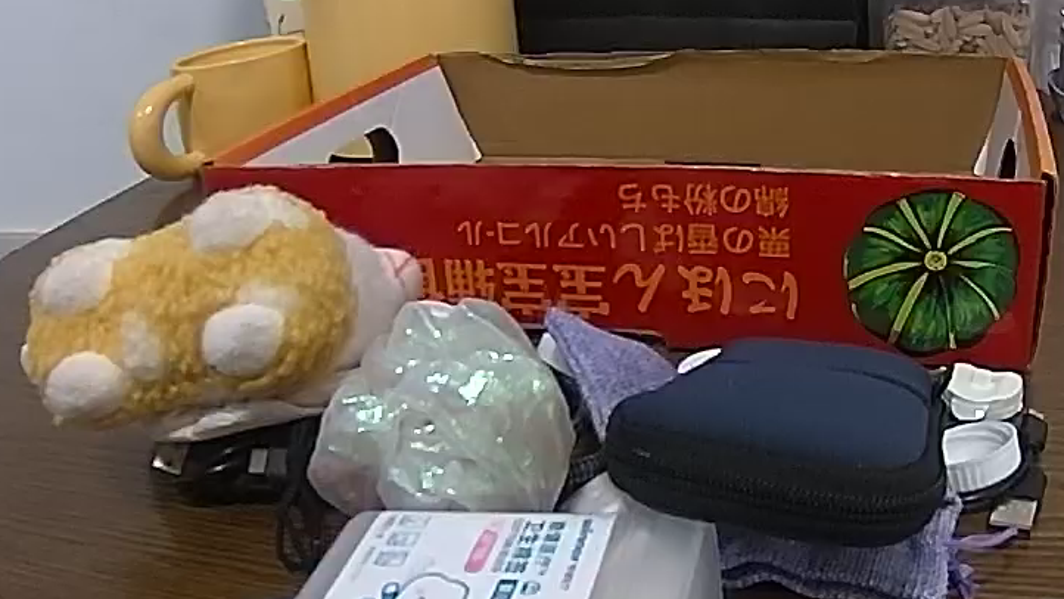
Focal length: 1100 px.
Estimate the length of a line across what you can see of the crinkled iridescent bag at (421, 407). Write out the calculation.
Real size ≈ 6.0 cm
Edges: (329, 407), (566, 407)
Apparent size = 566 - 329 = 237 px
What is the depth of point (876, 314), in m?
0.374
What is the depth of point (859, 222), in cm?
36.0
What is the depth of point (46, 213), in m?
1.112
